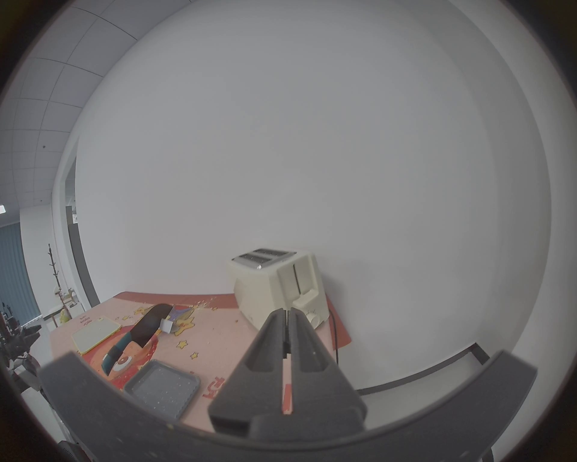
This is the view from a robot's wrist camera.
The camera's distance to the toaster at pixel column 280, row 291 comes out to 0.24 metres.
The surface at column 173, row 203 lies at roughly 0.51 metres from the camera.
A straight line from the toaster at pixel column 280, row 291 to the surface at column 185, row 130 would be 0.63 metres long.
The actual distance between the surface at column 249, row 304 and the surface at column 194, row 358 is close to 0.17 metres.
